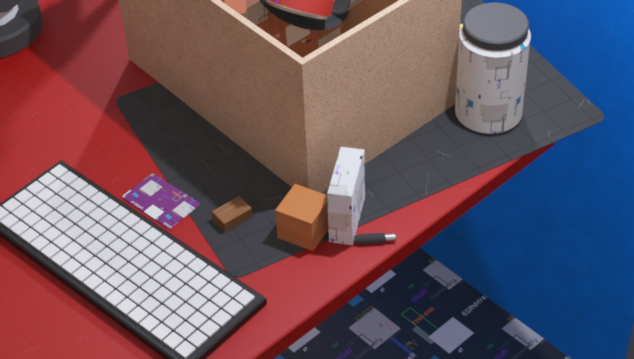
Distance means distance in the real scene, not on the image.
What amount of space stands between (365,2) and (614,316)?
857 millimetres

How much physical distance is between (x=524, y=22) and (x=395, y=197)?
267mm

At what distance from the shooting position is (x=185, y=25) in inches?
62.78

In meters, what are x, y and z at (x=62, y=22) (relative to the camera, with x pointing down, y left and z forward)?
(-0.227, 0.369, 1.848)

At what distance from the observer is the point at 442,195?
1578 mm

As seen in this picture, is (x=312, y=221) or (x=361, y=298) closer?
(x=312, y=221)

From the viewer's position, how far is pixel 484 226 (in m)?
2.422

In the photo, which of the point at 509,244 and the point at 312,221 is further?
the point at 509,244

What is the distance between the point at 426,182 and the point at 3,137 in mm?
560

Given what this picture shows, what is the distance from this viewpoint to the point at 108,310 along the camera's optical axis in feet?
4.754

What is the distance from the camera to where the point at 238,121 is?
1.618m

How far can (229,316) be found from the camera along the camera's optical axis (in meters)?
1.432

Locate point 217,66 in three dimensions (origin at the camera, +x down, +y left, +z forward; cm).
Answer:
(-14.0, 12.4, 158.5)

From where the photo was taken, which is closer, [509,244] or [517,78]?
[517,78]

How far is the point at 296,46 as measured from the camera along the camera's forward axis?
171.1 cm

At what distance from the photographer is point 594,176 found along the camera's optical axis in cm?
210.3

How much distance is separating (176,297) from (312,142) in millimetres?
243
